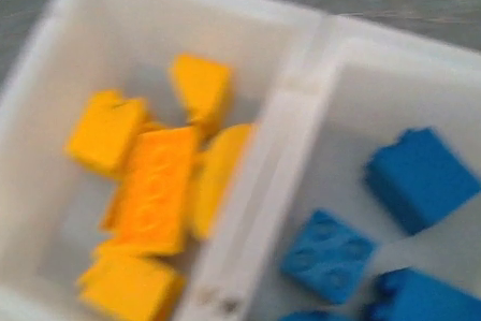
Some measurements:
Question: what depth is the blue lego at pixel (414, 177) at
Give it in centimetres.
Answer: Its depth is about 19.3 cm.

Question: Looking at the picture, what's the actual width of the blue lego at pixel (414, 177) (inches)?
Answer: Roughly 1.6 in.

